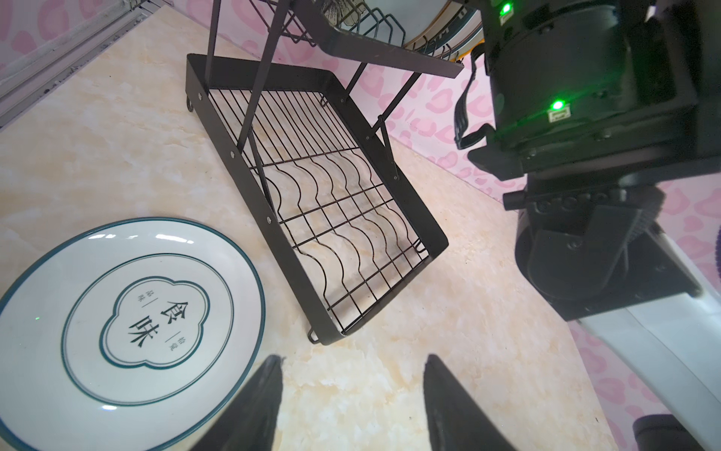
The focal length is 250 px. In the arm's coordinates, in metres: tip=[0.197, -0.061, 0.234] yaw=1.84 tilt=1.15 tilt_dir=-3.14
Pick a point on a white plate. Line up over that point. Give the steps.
White plate: pixel (128, 312)
Where the gripper would land: (233, 400)
Gap right in the picture ≈ -0.111 m
Gap up in the picture ≈ 0.064 m
Picture right, in the arm's axes = (cos(yaw), sin(yaw)) = (cos(1.84), sin(1.84)) = (-0.266, 0.964)
Picture up, in the arm's axes = (-sin(yaw), cos(yaw)) = (-0.964, -0.266)
Move = gap right × picture right + gap up × picture up = -0.111 × (-0.266, 0.964) + 0.064 × (-0.964, -0.266) = (-0.032, -0.124) m
New position = tip + move = (0.197, -0.061) + (-0.032, -0.124) = (0.165, -0.185) m
Distance to move = √((-0.032)² + (-0.124)²) = 0.128 m
Lined up already (within 0.02 m)? 0.128 ≥ 0.02, so no
